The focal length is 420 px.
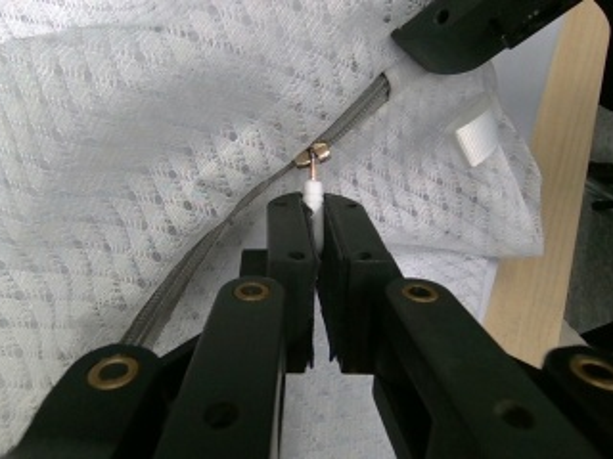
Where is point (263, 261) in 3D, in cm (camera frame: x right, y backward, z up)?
(-0.8, -8.0, -0.6)

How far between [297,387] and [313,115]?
0.080m

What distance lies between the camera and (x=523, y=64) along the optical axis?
207 mm

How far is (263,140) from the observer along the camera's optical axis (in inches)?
4.50

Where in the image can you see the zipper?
[194, 255]

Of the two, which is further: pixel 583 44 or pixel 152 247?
pixel 583 44

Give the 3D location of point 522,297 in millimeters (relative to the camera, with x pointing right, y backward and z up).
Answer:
(86, -170, -27)

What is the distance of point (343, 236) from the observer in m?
0.074

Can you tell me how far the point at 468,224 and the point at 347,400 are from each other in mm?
73

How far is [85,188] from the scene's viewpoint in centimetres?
11.1

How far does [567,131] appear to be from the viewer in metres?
0.216

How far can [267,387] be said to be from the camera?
0.141 feet

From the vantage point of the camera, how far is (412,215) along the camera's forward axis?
0.468 ft

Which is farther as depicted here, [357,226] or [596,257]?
[596,257]

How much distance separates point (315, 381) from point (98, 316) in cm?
6.6

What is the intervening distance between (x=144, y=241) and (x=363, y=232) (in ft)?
0.209

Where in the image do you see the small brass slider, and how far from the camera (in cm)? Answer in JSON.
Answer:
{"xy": [315, 155], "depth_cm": 11.5}

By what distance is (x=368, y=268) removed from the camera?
65 mm

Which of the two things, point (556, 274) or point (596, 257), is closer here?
point (556, 274)
